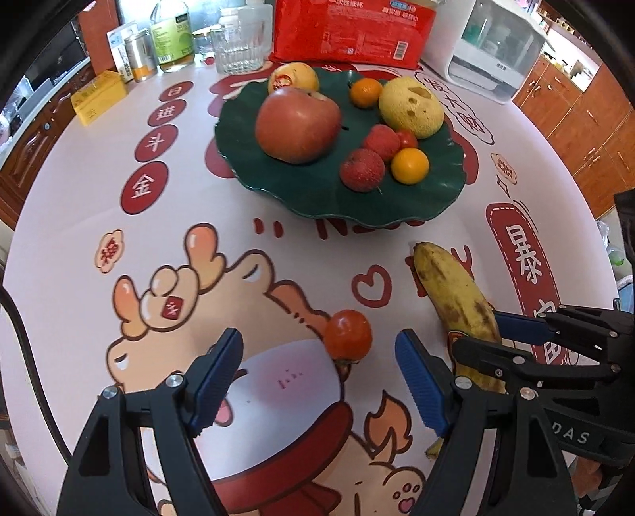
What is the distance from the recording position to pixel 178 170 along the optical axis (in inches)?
7.28

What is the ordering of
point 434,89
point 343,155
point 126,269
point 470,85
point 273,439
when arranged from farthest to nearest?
1. point 470,85
2. point 434,89
3. point 343,155
4. point 126,269
5. point 273,439

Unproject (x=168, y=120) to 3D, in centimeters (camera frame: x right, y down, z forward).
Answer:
(-17.7, -17.8, 21.3)

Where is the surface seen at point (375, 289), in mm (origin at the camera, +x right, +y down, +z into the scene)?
(40, 14, 162)

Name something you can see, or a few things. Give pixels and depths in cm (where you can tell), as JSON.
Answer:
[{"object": "can", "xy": [139, 55]}, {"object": "small red tomato", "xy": [348, 335], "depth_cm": 12.9}, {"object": "apple", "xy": [298, 123], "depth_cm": 14.7}, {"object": "yellow box", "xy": [99, 97]}, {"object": "ribbed glass", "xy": [237, 43]}, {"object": "plate", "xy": [318, 206], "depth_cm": 15.8}]

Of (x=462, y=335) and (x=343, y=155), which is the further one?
(x=343, y=155)

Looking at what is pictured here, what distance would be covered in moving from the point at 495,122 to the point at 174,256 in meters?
0.54

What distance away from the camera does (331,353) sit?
134mm

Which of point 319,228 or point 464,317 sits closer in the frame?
point 464,317

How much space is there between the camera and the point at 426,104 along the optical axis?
0.566ft

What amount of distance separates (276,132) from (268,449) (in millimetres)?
210

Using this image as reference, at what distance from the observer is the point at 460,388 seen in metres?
0.07

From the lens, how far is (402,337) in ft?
0.34

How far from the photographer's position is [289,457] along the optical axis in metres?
0.12

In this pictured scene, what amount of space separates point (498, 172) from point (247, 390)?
365 millimetres

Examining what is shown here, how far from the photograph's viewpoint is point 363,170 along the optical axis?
159 millimetres

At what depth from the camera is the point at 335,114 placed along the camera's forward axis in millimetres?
156
